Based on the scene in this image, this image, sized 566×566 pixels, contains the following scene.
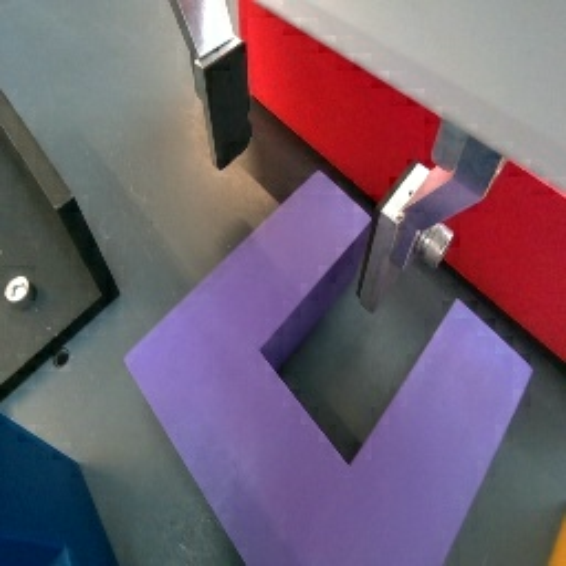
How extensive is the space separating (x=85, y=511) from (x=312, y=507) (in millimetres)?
74

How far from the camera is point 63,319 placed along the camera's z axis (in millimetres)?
146

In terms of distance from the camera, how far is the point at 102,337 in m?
0.15

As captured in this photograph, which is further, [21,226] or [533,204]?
[21,226]

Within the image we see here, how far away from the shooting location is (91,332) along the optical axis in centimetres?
15.1

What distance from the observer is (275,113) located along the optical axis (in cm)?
21.0

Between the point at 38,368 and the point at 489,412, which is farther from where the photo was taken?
the point at 38,368

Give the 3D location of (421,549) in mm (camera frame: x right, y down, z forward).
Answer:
(40, 55, 94)

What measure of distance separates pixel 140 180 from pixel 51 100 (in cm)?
8.4

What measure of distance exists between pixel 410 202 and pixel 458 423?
0.181 feet

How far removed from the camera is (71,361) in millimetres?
145

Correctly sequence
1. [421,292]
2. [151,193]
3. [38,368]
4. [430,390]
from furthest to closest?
[151,193]
[421,292]
[38,368]
[430,390]

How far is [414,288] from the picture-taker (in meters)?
0.17

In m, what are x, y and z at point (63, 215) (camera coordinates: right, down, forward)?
(-0.075, -0.018, 0.119)

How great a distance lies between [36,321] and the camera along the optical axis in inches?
5.70

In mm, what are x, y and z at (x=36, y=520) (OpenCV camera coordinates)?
(-57, 42, 81)

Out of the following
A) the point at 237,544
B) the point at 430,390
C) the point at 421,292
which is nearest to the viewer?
the point at 237,544

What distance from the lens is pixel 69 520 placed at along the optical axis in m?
0.10

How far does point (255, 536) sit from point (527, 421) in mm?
118

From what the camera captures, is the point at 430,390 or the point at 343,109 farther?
the point at 343,109

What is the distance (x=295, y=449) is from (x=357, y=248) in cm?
7.1

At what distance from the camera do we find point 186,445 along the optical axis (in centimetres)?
10.3

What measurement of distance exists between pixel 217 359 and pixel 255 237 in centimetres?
4.1
